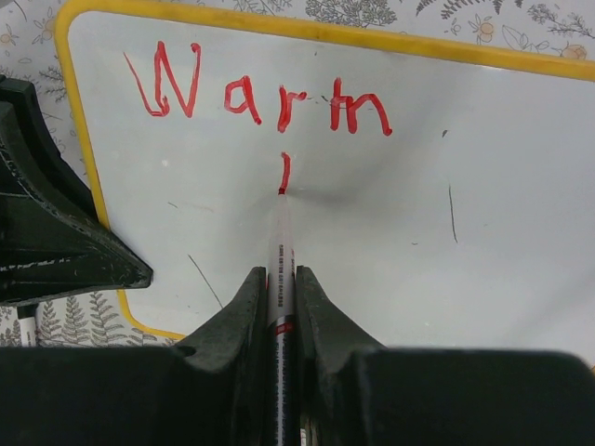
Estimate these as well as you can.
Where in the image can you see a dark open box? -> The camera can't see the dark open box from here.
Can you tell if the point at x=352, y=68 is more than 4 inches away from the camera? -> yes
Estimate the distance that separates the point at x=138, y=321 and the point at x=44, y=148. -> approximately 5.1 inches
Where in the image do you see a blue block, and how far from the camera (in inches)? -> I don't see any blue block in this image.
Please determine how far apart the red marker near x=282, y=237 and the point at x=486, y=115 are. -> approximately 3.7 inches
